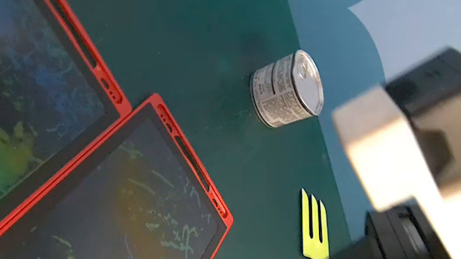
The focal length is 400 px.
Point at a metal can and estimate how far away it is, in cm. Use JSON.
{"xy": [287, 87], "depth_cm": 44.4}
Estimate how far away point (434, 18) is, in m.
0.55
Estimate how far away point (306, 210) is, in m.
0.52
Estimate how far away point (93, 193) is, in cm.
28.1
